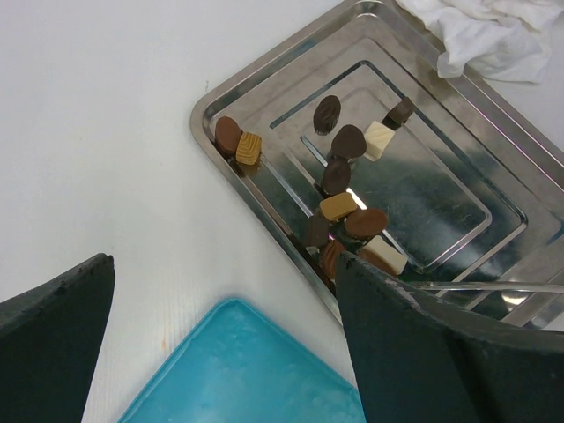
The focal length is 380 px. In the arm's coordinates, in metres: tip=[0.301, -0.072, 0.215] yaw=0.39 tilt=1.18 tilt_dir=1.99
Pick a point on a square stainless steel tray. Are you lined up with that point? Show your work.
Square stainless steel tray: pixel (485, 197)
Where the gripper would land, going straight down: (245, 297)
Gap right in the picture ~ 0.223 m
Gap up in the picture ~ 0.086 m
Picture right, in the arm's axes = (cos(yaw), sin(yaw)) = (cos(0.39), sin(0.39)) = (0.925, 0.380)
Picture up, in the arm's axes = (-sin(yaw), cos(yaw)) = (-0.380, 0.925)
Move = gap right * picture right + gap up * picture up = 0.223 * (0.925, 0.380) + 0.086 * (-0.380, 0.925) = (0.174, 0.164) m
New position = tip + move = (0.301, -0.072) + (0.174, 0.164) = (0.475, 0.092) m
Length of the move = sqrt(0.174**2 + 0.164**2) = 0.239 m
Lined up (within 0.02 m)? 0.239 >= 0.02, so no
